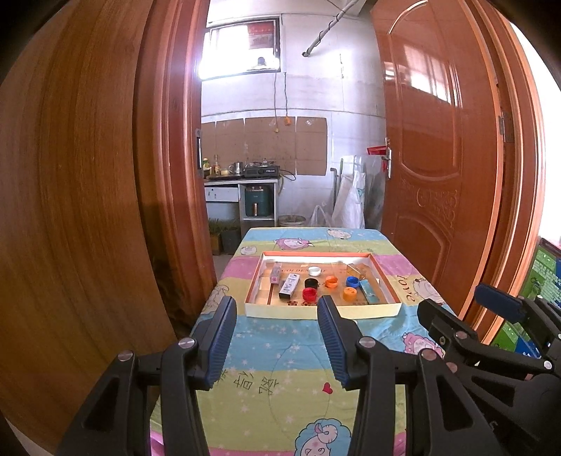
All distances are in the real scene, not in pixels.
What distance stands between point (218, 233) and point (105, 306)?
196.1 centimetres

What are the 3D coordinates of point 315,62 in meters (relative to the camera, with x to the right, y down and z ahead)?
(0.415, -2.068, 1.750)

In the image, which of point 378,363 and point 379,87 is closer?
point 378,363

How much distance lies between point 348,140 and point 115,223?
239.6cm

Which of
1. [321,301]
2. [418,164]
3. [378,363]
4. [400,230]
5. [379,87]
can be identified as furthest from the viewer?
[379,87]

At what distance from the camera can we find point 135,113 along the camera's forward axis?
0.235 m

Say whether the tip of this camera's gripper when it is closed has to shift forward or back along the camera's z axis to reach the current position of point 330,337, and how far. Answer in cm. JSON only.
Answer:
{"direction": "back", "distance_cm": 3.9}

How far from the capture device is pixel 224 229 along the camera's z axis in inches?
83.65

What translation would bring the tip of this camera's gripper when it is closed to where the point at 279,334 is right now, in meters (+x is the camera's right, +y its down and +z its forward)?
(0.001, 0.117, 0.214)

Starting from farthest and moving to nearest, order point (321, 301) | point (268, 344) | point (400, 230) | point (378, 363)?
point (400, 230)
point (268, 344)
point (321, 301)
point (378, 363)

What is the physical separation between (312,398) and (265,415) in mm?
66

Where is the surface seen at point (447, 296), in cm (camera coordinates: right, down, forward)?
(65.8, 19.8, 63.1)

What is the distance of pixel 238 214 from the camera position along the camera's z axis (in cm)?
217.5

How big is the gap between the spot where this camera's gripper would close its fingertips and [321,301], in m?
0.030

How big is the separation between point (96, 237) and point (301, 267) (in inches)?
18.47

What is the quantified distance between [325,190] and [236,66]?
1.843 m

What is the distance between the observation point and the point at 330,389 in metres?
0.240

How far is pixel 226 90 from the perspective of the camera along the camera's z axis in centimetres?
192.7

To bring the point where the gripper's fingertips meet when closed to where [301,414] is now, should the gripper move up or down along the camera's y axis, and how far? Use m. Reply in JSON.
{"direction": "down", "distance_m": 0.176}

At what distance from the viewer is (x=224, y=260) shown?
202.5 cm

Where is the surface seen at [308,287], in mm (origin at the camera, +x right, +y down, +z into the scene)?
(64, 91, 459)

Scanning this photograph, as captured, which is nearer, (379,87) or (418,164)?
(418,164)

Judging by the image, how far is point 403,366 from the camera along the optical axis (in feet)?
0.210

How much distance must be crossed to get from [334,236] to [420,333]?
19.78 inches

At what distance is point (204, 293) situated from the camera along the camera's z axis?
437 millimetres

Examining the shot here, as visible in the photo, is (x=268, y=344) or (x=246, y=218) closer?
(x=268, y=344)

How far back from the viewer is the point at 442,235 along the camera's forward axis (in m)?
0.678
